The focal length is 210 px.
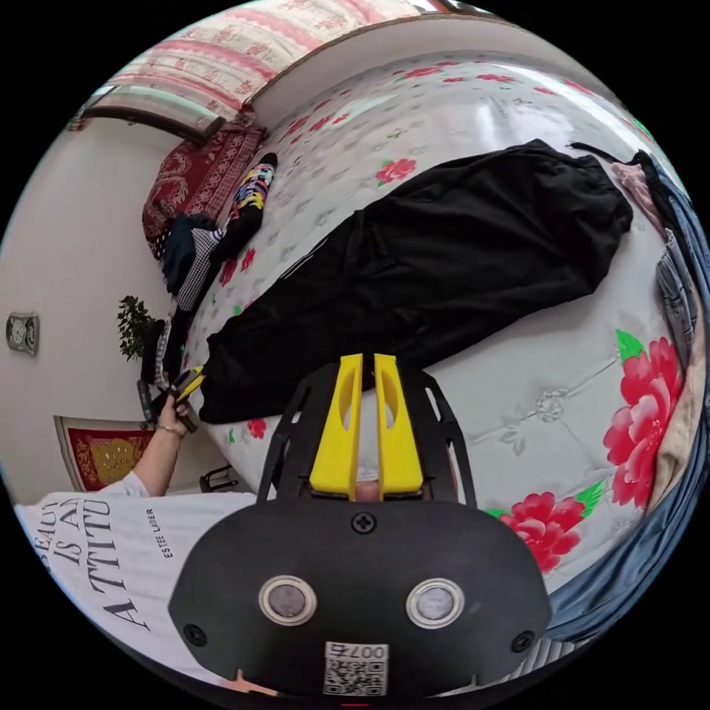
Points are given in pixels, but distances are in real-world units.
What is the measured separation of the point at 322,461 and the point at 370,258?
23.6 cm

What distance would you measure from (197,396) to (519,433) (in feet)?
2.563

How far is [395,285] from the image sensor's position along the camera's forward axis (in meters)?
0.216

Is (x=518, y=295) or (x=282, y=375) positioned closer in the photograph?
(x=518, y=295)

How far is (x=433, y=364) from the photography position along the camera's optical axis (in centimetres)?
19.6

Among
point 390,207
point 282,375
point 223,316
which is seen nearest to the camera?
point 390,207

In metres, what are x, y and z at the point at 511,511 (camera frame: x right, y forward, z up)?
(0.144, 0.130, -0.139)

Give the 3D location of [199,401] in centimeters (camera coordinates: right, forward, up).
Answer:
(-49.9, 54.0, -12.2)

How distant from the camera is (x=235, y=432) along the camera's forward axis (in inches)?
14.97

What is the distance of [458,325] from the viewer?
0.586 feet

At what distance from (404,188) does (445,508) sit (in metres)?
0.323

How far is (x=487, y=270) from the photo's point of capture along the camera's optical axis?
0.536ft

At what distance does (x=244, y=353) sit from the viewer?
1.231 feet

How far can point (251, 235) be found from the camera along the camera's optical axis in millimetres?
476

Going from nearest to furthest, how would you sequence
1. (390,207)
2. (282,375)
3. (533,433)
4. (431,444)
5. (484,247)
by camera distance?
(431,444), (533,433), (484,247), (390,207), (282,375)

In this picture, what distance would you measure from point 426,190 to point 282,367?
1.037 ft

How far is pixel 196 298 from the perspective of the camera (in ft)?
2.106

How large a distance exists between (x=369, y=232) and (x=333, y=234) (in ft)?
0.224

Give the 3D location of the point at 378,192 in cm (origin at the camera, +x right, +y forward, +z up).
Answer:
(3.3, 25.6, 26.1)

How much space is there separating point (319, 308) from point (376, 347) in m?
0.103

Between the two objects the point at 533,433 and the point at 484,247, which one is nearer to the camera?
the point at 533,433

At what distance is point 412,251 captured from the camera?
208 millimetres

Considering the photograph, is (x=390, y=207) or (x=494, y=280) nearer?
(x=494, y=280)
